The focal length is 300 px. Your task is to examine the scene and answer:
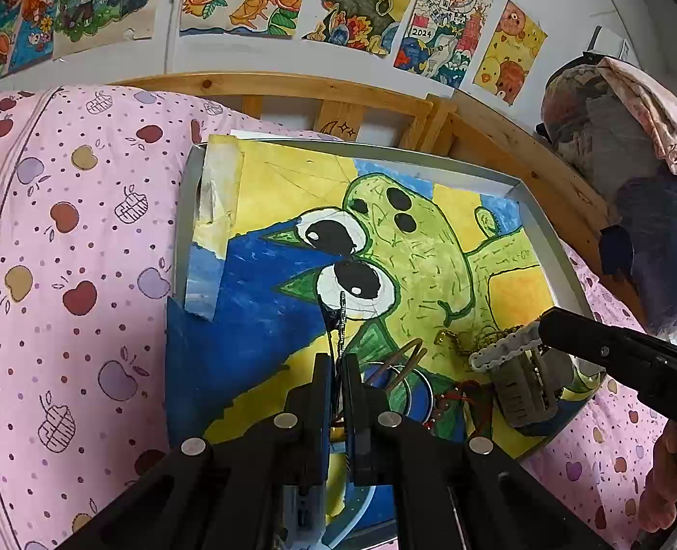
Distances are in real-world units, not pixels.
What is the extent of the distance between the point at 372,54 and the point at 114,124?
69.8 cm

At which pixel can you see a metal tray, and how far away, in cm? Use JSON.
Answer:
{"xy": [549, 240], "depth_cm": 27.4}

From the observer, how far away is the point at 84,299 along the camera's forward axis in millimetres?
106

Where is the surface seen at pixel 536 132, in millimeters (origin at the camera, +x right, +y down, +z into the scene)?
(686, -502, 773)

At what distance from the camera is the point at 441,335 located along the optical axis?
0.194m

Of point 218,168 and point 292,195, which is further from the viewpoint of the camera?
point 292,195

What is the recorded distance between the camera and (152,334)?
0.122m

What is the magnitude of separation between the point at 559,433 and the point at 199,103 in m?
0.411

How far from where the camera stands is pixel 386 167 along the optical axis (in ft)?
0.794

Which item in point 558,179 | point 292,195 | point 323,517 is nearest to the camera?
point 323,517

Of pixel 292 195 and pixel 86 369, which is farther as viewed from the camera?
pixel 292 195

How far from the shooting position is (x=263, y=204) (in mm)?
197

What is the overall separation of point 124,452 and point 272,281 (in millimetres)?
128

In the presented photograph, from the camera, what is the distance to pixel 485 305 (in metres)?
0.223

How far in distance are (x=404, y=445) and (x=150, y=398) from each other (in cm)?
11.1

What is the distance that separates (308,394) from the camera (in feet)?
0.301

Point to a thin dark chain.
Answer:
(343,313)

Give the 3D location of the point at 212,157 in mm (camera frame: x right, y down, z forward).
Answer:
(-79, -74, 163)

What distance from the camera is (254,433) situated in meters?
0.072

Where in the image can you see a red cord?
[460,394]

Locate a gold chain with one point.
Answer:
[484, 337]
